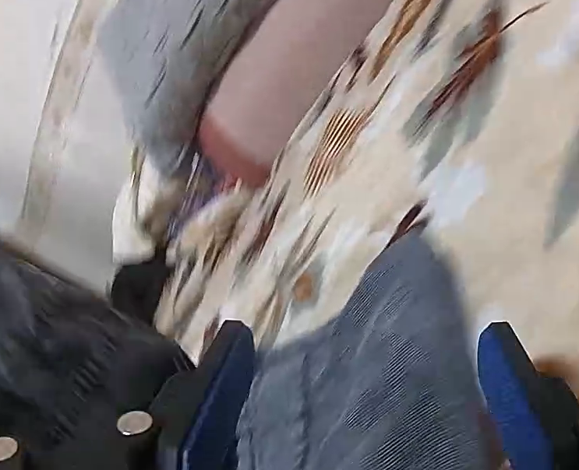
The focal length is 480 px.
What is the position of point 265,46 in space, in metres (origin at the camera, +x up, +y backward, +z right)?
(0.309, -0.746, -0.046)

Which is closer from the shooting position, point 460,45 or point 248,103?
point 460,45

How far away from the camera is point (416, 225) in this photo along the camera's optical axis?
0.935 ft

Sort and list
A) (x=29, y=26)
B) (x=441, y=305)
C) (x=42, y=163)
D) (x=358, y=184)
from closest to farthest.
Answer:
(x=441, y=305)
(x=358, y=184)
(x=29, y=26)
(x=42, y=163)

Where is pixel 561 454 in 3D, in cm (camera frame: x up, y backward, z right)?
(-3.8, -6.5, 4.4)

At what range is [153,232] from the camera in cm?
104.7

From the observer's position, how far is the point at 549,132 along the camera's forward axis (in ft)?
0.654

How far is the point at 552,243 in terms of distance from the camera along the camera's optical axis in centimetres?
16.8

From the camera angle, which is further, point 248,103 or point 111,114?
point 111,114

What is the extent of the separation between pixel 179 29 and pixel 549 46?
2.204 ft

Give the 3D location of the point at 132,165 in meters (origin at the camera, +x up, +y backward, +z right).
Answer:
(0.156, -1.066, -0.370)

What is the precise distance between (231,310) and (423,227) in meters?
0.359

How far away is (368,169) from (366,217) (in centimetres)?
6.0

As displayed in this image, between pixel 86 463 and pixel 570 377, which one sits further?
pixel 570 377

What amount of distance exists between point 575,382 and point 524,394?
0.069 meters

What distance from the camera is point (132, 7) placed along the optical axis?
0.888 m

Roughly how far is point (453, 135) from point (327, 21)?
0.472 meters

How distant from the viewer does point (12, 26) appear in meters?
1.071

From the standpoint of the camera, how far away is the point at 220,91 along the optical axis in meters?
0.831

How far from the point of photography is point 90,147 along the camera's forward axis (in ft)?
4.236

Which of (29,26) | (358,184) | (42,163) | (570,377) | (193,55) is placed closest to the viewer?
(570,377)

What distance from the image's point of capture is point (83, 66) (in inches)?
44.27

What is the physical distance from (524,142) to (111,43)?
0.984 metres
